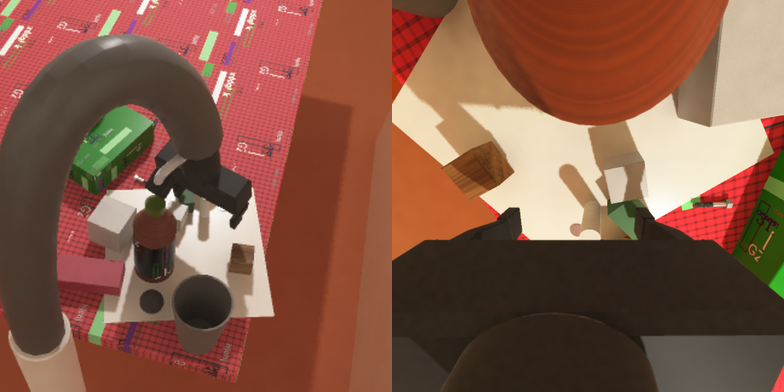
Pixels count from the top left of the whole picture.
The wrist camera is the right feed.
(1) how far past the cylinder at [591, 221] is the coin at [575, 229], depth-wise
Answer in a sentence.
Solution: The gap is 54 millimeters.
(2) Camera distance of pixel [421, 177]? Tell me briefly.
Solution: Maybe 513 millimeters.
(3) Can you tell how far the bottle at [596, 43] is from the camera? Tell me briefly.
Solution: Somewhere near 30 millimeters.
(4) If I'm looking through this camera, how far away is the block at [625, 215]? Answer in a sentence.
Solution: It's roughly 185 millimeters from the lens.
